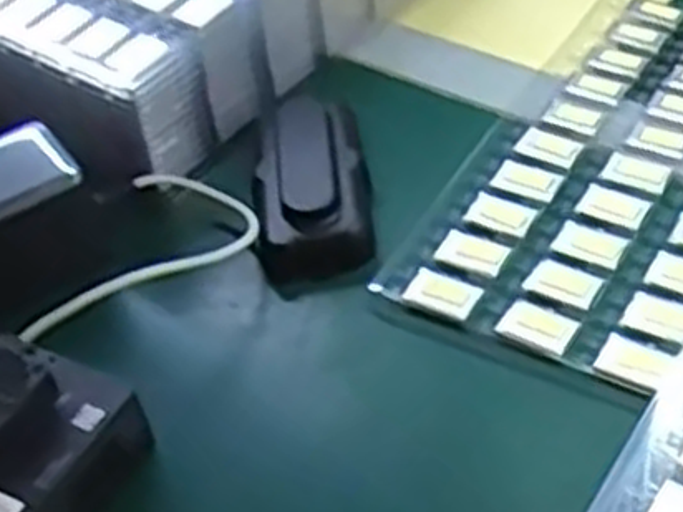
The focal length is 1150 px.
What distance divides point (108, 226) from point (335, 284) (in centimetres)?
11.6

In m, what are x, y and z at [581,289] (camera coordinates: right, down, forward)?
(0.099, 0.014, 0.474)

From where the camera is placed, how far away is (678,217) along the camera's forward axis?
0.495 m

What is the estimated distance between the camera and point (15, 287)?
52.7 cm

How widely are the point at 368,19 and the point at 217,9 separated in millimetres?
107

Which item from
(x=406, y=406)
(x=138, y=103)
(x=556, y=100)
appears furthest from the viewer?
(x=556, y=100)

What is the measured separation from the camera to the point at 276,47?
578mm

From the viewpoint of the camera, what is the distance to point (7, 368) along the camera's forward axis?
422 mm

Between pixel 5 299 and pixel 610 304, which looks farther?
pixel 5 299

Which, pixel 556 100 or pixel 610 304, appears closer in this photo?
pixel 610 304

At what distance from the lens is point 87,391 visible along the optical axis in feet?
1.421

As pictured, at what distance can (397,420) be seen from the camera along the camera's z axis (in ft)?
1.500

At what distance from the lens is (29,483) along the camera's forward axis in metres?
0.403

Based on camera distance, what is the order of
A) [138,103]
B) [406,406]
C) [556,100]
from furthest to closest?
1. [556,100]
2. [138,103]
3. [406,406]

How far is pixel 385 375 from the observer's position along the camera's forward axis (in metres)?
0.468

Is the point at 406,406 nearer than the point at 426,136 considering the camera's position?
Yes

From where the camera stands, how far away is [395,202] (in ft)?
1.702

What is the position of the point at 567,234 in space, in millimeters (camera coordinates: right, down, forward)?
(98, -9, 495)

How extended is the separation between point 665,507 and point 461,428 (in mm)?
135

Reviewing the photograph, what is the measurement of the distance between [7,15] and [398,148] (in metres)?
0.199

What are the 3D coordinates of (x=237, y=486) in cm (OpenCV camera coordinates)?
(-4.0, 8.9, 44.6)

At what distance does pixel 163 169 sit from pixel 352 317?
125mm

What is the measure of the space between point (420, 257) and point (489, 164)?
76 millimetres
